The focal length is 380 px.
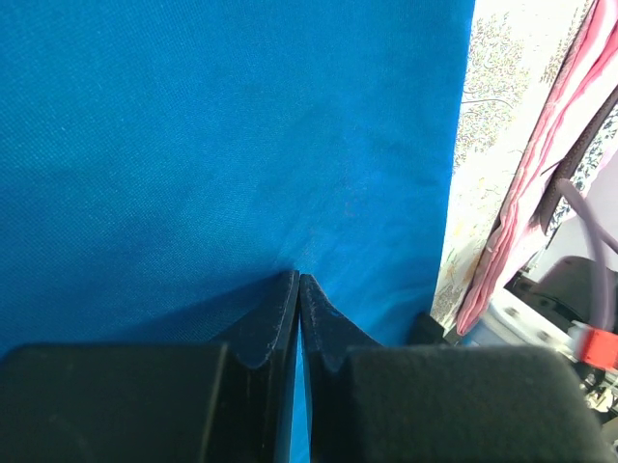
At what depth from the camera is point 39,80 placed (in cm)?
6.5

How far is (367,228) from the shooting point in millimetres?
172

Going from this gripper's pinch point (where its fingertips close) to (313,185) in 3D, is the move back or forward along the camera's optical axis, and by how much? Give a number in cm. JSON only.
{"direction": "back", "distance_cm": 1.9}

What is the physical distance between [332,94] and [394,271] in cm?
13.2

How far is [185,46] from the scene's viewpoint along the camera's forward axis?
7.9 cm

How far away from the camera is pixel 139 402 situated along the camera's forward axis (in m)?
0.030

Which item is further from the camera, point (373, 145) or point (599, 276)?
point (599, 276)

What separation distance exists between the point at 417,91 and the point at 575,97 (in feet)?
0.827

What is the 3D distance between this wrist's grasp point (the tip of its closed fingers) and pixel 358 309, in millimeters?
74

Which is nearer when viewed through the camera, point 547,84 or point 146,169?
point 146,169

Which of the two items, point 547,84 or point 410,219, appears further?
point 547,84

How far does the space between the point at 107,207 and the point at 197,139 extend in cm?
2.6

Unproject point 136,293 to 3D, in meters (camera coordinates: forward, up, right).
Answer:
(0.099, -0.015, -0.043)

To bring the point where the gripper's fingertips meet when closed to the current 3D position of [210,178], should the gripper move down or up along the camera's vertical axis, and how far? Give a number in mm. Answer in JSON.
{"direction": "up", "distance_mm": 33}

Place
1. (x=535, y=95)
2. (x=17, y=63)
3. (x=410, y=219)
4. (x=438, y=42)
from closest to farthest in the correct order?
(x=17, y=63), (x=438, y=42), (x=410, y=219), (x=535, y=95)

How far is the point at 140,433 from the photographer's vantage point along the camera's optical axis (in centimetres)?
2.9

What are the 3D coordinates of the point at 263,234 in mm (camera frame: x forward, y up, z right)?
(123, 0, -12)

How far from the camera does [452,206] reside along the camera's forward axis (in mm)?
257

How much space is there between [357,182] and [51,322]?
4.31 inches

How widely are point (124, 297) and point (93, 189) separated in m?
0.031

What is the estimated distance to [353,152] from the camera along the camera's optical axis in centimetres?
13.8

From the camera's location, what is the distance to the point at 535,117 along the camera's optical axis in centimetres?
30.2

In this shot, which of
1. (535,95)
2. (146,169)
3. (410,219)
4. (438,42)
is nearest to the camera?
(146,169)

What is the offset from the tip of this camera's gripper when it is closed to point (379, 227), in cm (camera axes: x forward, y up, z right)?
(3.1, 2.2, 3.8)

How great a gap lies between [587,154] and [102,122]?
607 millimetres

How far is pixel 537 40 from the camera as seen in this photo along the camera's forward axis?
229 mm

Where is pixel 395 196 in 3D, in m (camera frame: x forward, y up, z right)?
(0.176, 0.018, 0.044)
